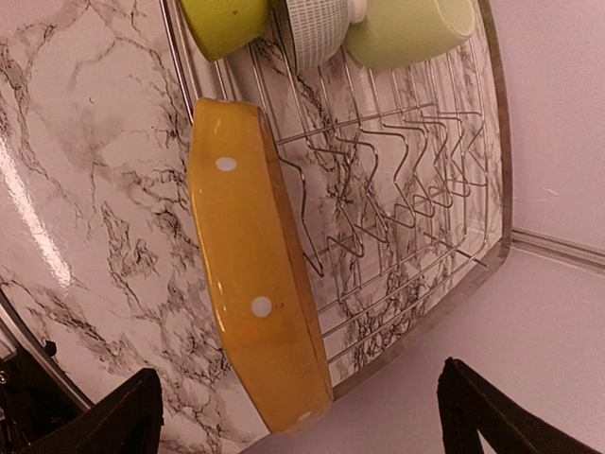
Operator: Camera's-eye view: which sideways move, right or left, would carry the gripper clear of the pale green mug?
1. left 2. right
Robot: 1. left
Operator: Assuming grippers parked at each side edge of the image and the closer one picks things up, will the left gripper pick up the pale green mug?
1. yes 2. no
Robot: 2. no
